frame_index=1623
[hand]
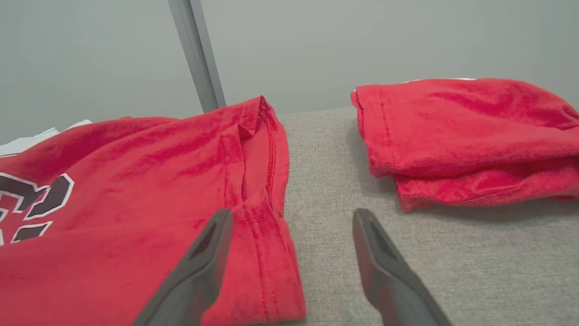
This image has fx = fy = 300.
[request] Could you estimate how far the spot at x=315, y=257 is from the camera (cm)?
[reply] 16.0 centimetres
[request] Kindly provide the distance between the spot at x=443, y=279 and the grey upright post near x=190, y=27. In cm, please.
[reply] 59.6 centimetres
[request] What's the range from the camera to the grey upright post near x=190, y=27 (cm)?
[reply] 57.9 centimetres
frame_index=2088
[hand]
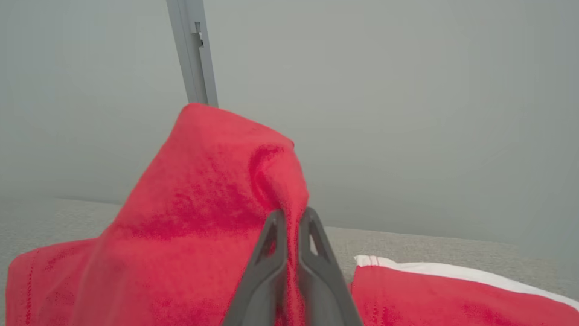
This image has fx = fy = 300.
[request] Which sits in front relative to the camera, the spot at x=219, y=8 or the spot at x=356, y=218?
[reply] the spot at x=219, y=8
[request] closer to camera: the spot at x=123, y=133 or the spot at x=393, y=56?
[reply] the spot at x=393, y=56
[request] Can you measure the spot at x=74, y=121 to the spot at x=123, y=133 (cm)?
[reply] 10.3 centimetres
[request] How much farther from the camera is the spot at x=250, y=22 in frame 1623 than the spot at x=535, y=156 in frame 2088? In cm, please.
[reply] 11.1 centimetres
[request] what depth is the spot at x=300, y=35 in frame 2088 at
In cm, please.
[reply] 43.2 centimetres
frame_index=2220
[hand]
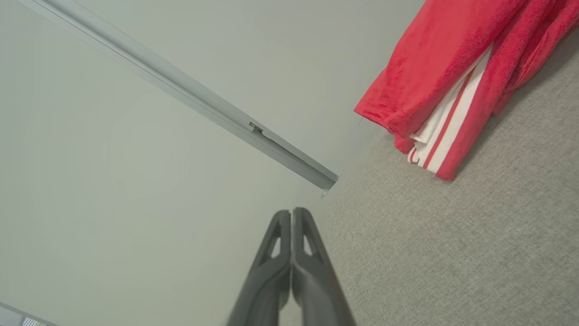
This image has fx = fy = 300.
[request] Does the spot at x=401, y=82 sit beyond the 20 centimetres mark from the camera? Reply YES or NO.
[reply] YES
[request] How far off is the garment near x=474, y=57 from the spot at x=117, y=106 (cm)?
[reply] 72.1 centimetres
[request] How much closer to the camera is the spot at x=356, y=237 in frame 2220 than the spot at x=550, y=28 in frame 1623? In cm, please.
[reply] 20.7 centimetres
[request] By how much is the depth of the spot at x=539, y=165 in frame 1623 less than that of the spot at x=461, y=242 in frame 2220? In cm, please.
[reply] 3.7 centimetres
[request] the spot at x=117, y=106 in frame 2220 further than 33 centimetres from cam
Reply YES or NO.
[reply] YES
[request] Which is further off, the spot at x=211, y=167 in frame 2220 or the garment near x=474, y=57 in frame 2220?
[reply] the spot at x=211, y=167 in frame 2220
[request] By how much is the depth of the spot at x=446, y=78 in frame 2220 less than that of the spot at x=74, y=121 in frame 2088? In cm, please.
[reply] 34.7 centimetres
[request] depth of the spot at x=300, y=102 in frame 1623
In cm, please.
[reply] 62.4 centimetres
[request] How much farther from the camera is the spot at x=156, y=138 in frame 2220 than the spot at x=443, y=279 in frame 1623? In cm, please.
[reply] 59.0 centimetres
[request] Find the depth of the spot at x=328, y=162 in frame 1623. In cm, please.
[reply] 23.8 centimetres
